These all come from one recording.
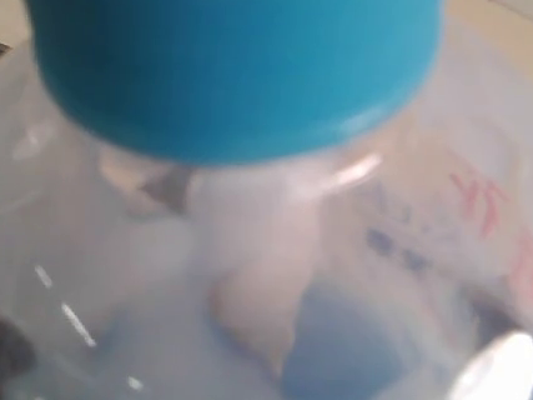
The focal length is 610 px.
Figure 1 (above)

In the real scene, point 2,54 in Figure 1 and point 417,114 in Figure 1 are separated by 22.4 centimetres, point to point.
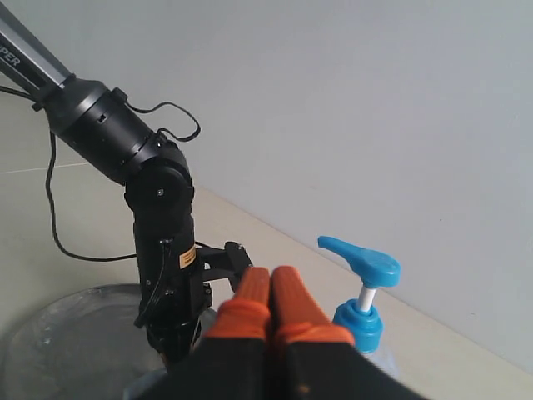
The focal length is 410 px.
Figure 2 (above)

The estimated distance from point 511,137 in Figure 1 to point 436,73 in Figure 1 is 5.9 centimetres.
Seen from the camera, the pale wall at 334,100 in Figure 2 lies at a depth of 68.5 centimetres.
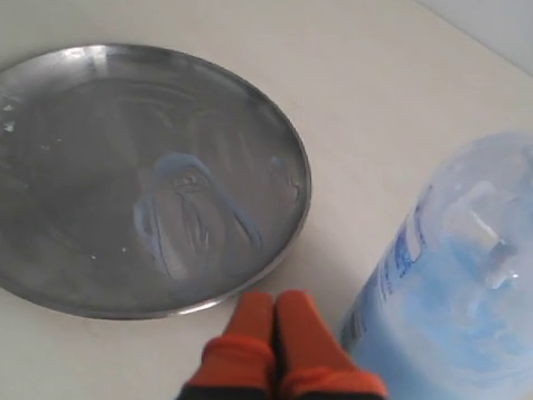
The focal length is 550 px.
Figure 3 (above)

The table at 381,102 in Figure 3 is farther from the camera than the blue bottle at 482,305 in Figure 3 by 30.9 centimetres.
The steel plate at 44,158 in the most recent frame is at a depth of 39.2 centimetres.
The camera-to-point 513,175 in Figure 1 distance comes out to 35.0 centimetres.
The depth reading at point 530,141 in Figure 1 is 37.2 centimetres.
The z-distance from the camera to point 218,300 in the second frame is 60.3 centimetres.
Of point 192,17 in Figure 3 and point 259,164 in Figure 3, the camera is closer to point 259,164 in Figure 3.
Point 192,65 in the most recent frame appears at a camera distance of 46.4 centimetres.
